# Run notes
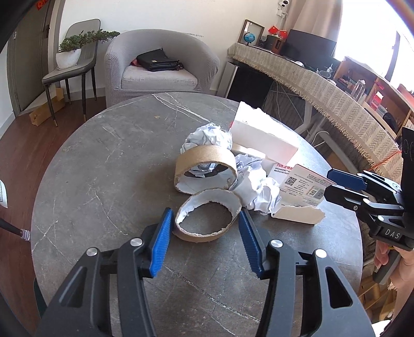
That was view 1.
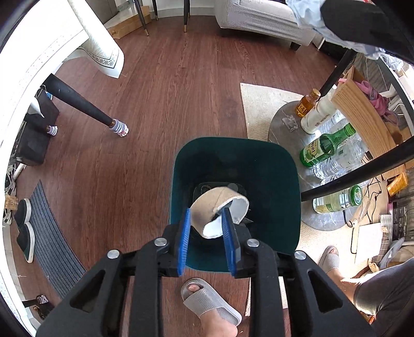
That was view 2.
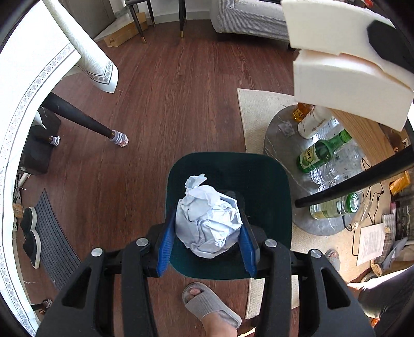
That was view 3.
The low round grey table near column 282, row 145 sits 0.452 meters from the camera.
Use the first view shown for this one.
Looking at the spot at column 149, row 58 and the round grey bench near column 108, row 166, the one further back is the spot at column 149, row 58.
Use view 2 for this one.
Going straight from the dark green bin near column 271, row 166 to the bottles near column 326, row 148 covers 0.170 meters.
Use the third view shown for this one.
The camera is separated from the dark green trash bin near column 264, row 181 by 0.349 meters.
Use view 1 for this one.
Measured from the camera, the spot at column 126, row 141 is 0.172 meters away.
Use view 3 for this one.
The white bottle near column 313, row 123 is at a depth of 0.382 meters.
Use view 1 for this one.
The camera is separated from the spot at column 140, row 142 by 0.177 meters.
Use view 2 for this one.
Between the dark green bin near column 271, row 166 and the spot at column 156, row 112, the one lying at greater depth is the spot at column 156, row 112.
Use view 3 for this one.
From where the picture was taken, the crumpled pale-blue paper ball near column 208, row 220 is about 0.087 meters away.
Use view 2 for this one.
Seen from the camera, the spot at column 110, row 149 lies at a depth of 0.562 meters.
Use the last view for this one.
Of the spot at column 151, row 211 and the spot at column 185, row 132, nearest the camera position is the spot at column 151, row 211.
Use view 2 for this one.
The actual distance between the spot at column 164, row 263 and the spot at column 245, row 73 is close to 0.867 meters.
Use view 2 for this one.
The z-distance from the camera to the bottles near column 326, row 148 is 0.317 meters.
